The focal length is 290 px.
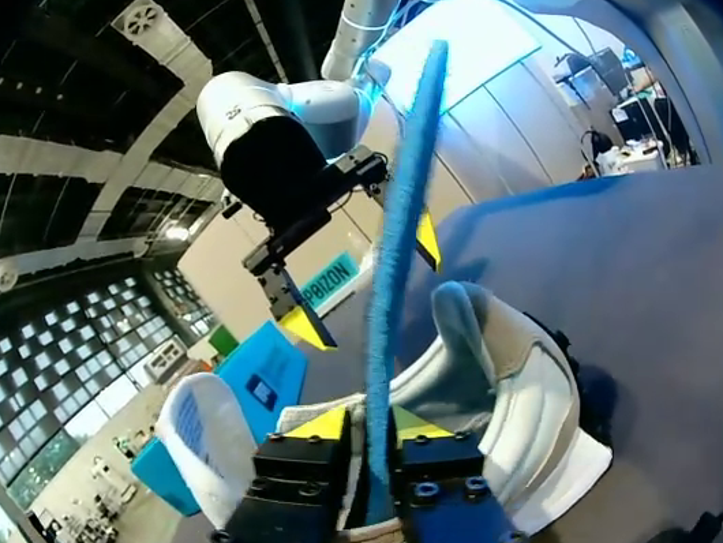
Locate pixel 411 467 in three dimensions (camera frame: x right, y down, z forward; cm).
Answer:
(1.4, 5.5, 6.7)

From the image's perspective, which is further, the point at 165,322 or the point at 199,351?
the point at 165,322

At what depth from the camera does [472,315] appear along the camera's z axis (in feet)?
0.336

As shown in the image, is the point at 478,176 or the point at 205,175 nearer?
the point at 478,176

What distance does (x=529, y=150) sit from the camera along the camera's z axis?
200.3 centimetres

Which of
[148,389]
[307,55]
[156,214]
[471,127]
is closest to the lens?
[471,127]

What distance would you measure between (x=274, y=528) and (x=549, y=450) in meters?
0.098

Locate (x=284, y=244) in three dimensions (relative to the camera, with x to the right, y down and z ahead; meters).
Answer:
(-0.069, -0.024, 0.251)

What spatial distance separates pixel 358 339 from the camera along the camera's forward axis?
1.810ft

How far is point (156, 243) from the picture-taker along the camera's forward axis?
717.0 centimetres

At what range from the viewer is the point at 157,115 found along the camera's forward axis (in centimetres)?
421.8

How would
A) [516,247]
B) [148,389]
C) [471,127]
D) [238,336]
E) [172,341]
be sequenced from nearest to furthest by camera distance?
[516,247] → [471,127] → [238,336] → [172,341] → [148,389]

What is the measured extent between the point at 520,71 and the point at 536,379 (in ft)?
9.484

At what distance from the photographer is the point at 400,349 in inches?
15.05

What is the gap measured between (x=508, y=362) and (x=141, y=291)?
969.1 cm

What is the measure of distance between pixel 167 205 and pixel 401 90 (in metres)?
7.857

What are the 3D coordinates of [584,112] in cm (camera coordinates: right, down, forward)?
(201.9, -154.4, 175.8)

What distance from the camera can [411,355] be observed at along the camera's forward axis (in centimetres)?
34.7

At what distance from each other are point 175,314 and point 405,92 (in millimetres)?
8019

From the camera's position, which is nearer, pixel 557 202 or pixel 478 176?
pixel 557 202

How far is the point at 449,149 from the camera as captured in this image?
2021 mm

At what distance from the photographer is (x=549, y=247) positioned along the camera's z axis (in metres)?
0.311

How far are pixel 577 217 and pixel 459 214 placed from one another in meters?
0.560
